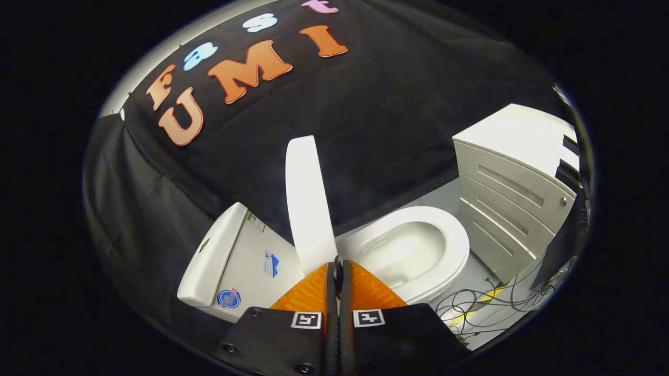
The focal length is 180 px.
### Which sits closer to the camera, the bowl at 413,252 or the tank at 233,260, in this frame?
The tank

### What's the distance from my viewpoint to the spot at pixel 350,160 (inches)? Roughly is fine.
41 in

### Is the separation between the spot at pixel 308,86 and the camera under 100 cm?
Yes

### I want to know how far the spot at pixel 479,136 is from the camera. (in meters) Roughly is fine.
0.35 m

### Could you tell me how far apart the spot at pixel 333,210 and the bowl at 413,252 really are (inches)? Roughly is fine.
30 in

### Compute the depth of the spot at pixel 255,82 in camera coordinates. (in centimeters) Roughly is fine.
68 cm

